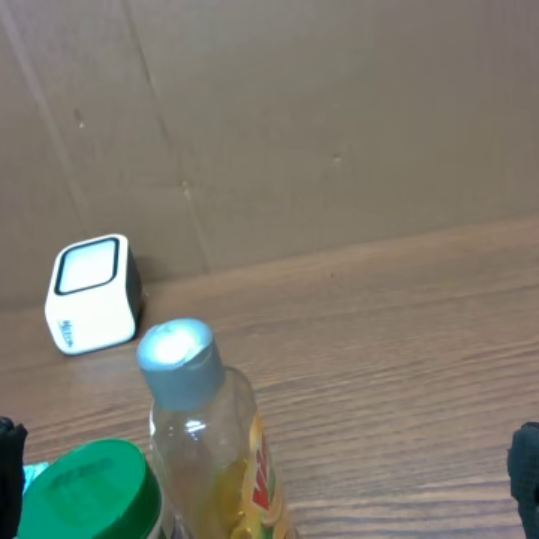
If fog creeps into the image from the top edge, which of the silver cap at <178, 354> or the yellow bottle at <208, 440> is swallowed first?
The silver cap
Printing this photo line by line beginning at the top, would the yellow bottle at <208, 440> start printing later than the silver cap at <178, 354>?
Yes
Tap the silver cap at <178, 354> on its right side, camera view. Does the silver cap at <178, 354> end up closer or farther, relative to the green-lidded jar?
Closer
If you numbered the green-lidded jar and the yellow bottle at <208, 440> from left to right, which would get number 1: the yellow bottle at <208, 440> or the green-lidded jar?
The green-lidded jar
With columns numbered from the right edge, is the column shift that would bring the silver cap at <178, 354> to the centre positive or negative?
Negative
